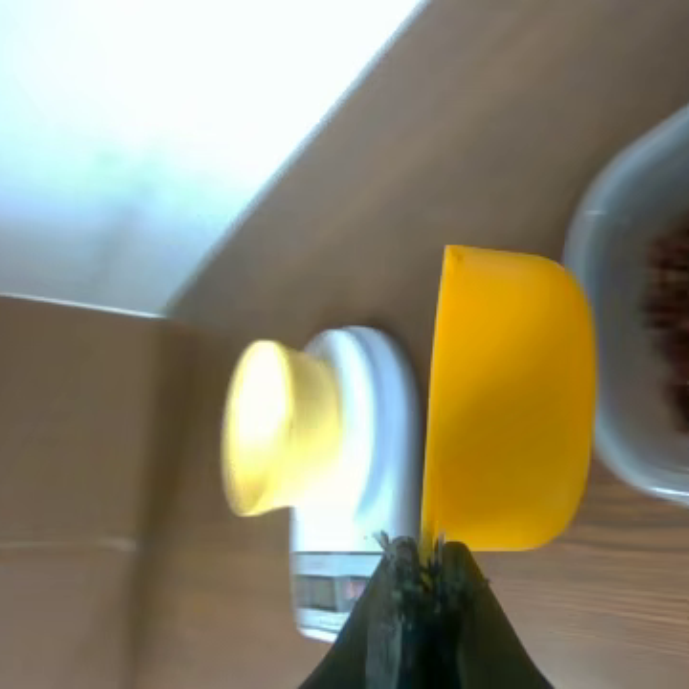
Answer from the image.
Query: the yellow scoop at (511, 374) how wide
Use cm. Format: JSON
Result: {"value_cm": 3.1}
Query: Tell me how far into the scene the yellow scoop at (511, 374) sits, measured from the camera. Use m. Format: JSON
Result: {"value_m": 0.112}
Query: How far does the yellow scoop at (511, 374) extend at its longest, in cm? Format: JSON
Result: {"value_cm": 5.7}
